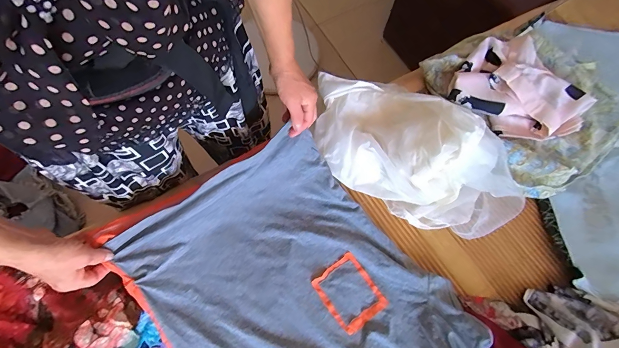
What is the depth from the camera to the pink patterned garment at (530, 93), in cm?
58.4
